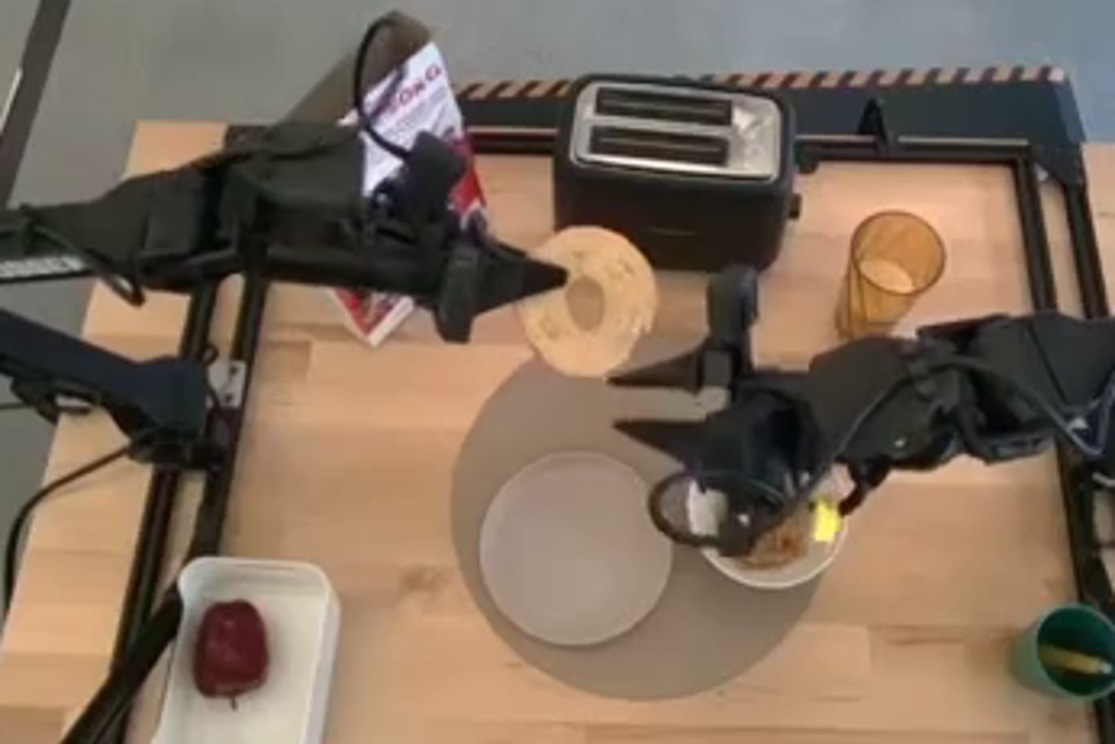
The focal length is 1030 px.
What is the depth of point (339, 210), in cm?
61.1
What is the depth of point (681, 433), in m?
0.679
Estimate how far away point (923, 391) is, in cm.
52.4
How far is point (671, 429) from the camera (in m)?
0.683
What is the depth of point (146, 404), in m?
0.893
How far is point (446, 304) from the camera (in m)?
0.625
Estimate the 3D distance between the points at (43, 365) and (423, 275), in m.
0.357
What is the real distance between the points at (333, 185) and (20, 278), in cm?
24.3
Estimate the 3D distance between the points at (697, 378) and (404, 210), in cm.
21.9
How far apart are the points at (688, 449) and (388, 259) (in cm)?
23.1
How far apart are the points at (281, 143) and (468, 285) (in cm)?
13.5
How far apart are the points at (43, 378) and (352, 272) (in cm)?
33.6
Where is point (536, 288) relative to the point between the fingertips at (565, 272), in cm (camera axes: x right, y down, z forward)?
-1.9, 1.2, -1.7
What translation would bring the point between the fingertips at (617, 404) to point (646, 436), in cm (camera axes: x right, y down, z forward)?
1.9, 2.0, -1.2
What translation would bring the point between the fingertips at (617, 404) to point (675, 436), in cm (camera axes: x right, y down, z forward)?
3.8, 2.0, -1.7
